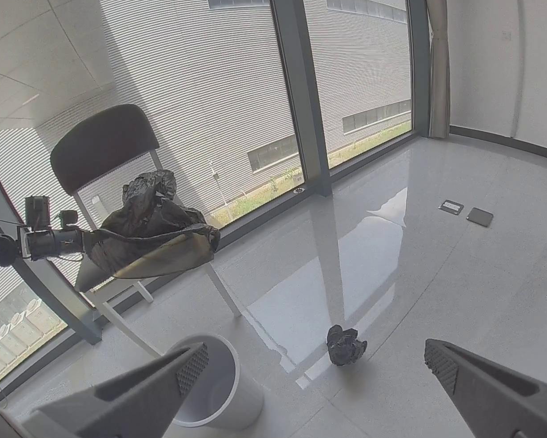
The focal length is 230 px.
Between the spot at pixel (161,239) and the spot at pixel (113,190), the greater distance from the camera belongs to the spot at pixel (113,190).
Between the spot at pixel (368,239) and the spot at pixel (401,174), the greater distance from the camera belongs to the spot at pixel (401,174).
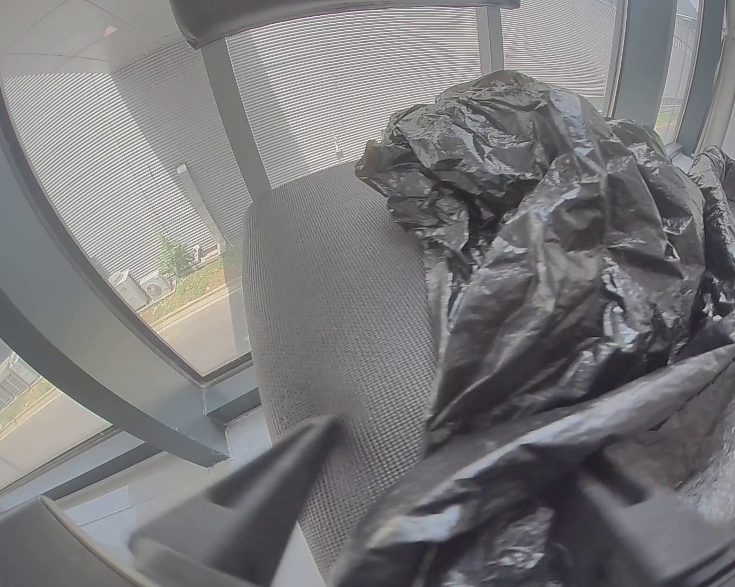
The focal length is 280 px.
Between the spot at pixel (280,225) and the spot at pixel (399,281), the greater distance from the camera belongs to the spot at pixel (280,225).
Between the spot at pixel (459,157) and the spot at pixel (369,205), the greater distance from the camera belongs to the spot at pixel (369,205).
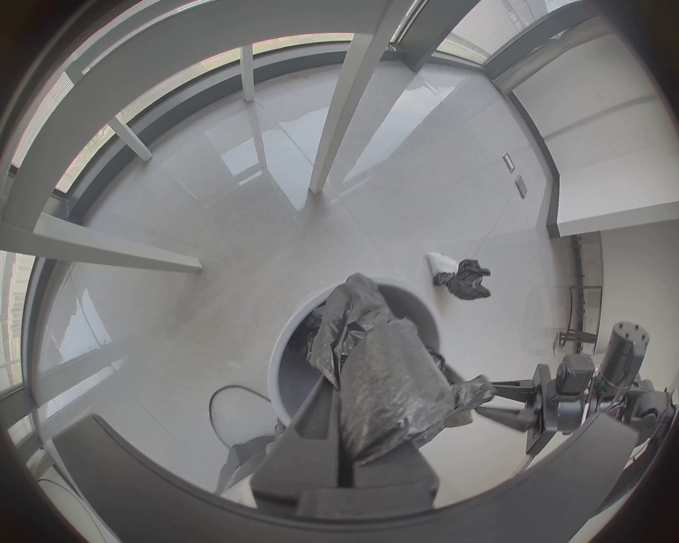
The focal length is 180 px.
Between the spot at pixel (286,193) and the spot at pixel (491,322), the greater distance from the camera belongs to the spot at pixel (491,322).
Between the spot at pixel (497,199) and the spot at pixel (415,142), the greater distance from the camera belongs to the spot at pixel (497,199).
